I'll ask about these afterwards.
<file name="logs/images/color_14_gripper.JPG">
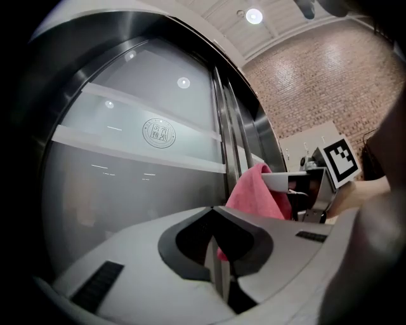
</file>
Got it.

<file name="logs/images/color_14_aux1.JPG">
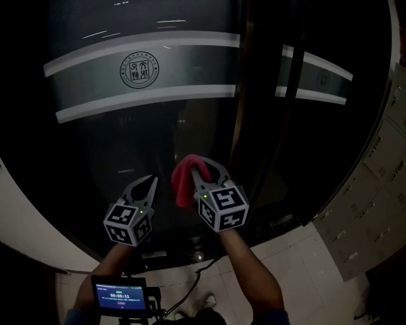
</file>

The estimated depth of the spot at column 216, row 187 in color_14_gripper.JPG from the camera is 45.3 cm.
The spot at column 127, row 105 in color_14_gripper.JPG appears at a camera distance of 25.9 cm.
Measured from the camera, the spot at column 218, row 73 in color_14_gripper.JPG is 71.2 cm away.
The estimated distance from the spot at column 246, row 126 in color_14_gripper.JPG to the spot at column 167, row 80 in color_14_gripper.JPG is 97.7 cm.
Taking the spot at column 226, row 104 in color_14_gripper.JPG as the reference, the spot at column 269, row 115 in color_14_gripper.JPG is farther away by 119.3 cm.
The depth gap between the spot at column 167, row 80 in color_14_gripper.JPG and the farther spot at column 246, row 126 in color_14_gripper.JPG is 67.5 cm.
